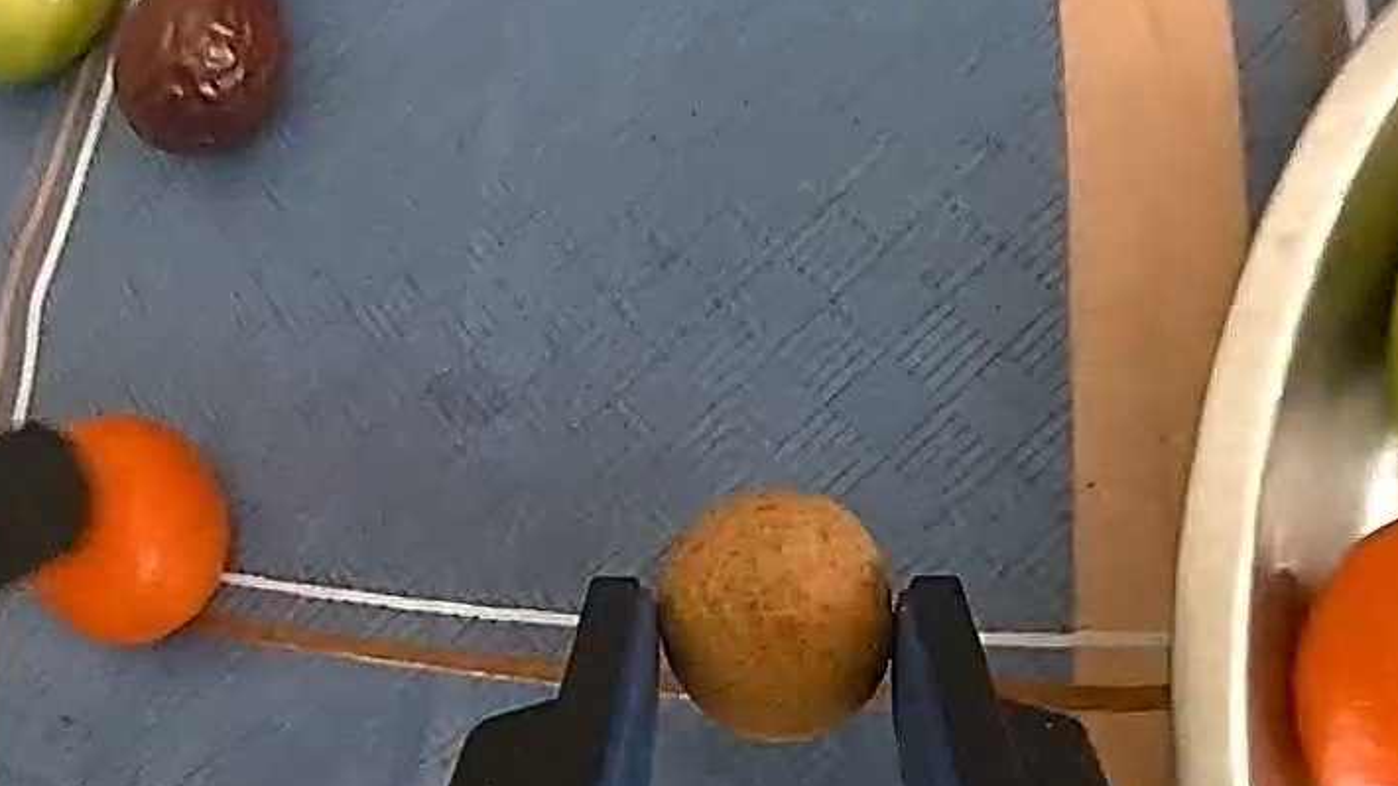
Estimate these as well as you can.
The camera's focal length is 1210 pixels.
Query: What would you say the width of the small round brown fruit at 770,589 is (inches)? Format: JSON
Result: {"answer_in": 0.8}
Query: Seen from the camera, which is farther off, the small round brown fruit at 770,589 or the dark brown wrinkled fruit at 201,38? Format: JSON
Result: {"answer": "dark brown wrinkled fruit"}
